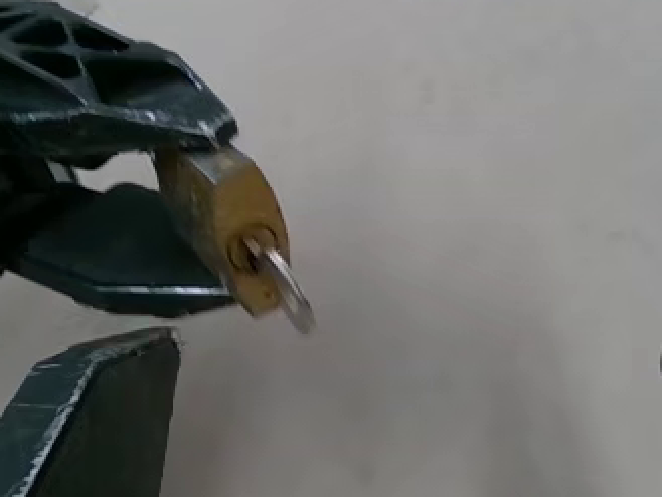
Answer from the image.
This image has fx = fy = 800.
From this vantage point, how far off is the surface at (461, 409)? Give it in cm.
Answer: Roughly 17.8 cm
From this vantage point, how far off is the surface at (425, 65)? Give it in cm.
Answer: Roughly 27.1 cm
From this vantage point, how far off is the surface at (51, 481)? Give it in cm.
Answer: Roughly 6.3 cm
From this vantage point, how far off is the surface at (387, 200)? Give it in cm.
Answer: Roughly 23.6 cm
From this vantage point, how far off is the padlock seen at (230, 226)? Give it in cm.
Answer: Roughly 11.7 cm
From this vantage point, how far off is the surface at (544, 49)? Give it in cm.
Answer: Roughly 24.1 cm
